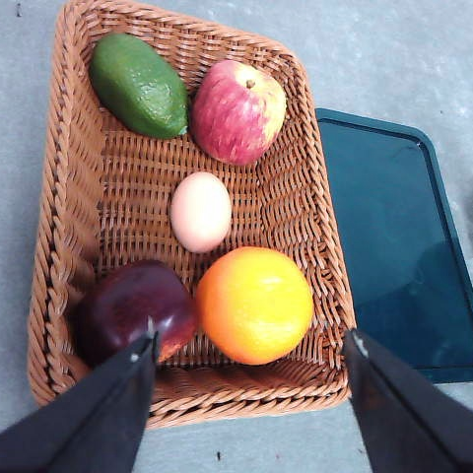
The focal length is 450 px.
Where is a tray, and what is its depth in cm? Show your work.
Position in the image: (401, 247)
Endpoints: (362, 117), (437, 382)
Apparent span = √((437 - 362)² + (382 - 117)²) = 275 px
True span ≈ 27.0 cm
Depth = focal length × true span / apparent span = 450 × 27.0 / 275 = 44.2 cm
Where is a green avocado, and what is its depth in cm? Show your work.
Position in the image: (137, 86)
Endpoints: (115, 115), (165, 61)
Apparent span = √((165 - 115)² + (115 - 61)²) = 74 px
True span ≈ 5.5 cm
Depth = focal length × true span / apparent span = 450 × 5.5 / 74 = 33.4 cm
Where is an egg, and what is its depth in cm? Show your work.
Position in the image: (201, 211)
Endpoints: (201, 171), (201, 252)
Apparent span = 252 - 171 = 81 px
True span ≈ 5.8 cm
Depth = focal length × true span / apparent span = 450 × 5.8 / 81 = 32.2 cm
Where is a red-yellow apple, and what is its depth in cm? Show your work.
Position in the image: (238, 110)
Endpoints: (214, 158), (258, 70)
Apparent span = √((258 - 214)² + (158 - 70)²) = 98 px
True span ≈ 7.5 cm
Depth = focal length × true span / apparent span = 450 × 7.5 / 98 = 34.4 cm
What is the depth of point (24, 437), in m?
0.076
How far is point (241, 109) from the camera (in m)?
0.320
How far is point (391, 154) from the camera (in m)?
0.480
